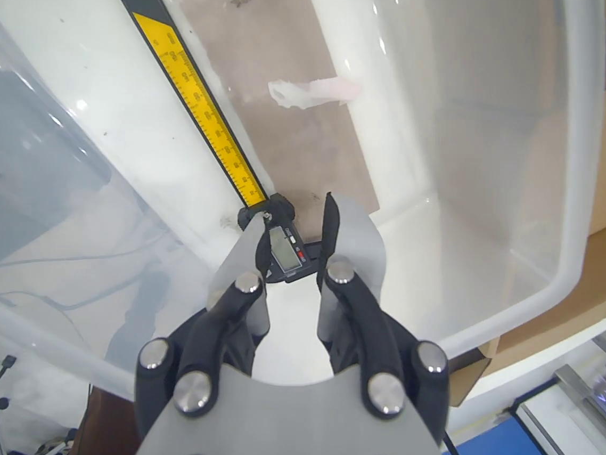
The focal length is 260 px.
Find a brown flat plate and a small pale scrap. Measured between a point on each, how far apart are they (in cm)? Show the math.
Brown flat plate: pixel (285, 46), depth ≈ 12.6 cm
Small pale scrap: pixel (312, 92), depth ≈ 13.9 cm
Gap in the image plane ≈ 2.2 cm
Depth gap = 13.9 - 12.6 = 1.3 cm
Distance = √(gap in the image plane² + depth gap²) = √(2.2² + 1.3²) = 2.6 cm
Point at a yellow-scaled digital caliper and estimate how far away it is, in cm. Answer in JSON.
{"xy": [205, 103], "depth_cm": 12.7}
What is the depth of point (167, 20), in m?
0.108
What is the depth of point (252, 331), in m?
0.088
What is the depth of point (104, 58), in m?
0.117
